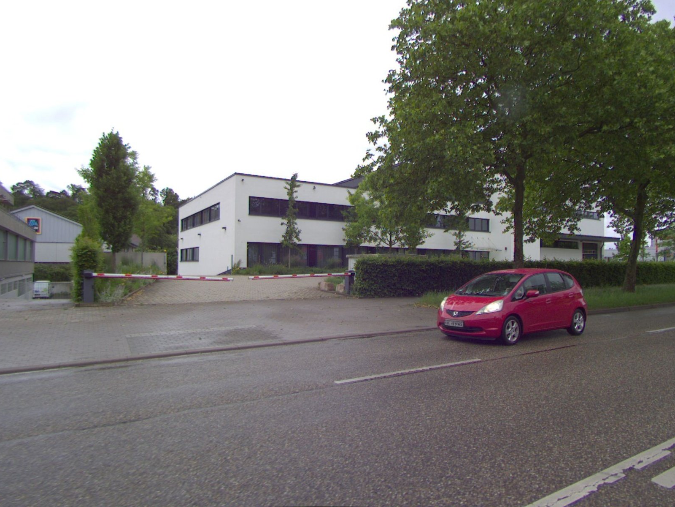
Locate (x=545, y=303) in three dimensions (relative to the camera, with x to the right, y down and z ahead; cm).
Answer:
(454, 105, 925)

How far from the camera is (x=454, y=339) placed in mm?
8630

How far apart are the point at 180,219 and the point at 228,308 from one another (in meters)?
38.1

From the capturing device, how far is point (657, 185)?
23972 mm

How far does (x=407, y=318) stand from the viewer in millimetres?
11850

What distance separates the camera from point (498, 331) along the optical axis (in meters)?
8.98

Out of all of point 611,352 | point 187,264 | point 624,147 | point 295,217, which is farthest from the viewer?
point 187,264

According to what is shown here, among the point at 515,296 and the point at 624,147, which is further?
the point at 624,147

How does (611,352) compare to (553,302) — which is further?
(553,302)

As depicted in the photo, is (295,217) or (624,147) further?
(295,217)

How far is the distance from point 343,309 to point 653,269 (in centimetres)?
3127

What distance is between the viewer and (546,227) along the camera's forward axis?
75.7 ft

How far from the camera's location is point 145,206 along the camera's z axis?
885 inches

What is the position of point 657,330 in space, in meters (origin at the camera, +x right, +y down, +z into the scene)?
(7.42, 1.71, 9.92)

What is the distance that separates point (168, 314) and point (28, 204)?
2617 inches

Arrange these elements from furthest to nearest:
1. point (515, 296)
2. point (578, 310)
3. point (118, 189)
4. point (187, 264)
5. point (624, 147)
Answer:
1. point (187, 264)
2. point (118, 189)
3. point (624, 147)
4. point (578, 310)
5. point (515, 296)

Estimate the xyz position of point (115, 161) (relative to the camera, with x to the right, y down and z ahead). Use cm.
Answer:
(-950, -379, 1745)

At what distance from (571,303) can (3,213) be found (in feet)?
115

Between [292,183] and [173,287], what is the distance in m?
14.8

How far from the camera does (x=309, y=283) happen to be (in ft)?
72.4

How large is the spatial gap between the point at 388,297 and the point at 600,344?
30.8 ft

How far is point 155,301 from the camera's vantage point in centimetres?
1391

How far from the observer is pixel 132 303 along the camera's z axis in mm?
12996
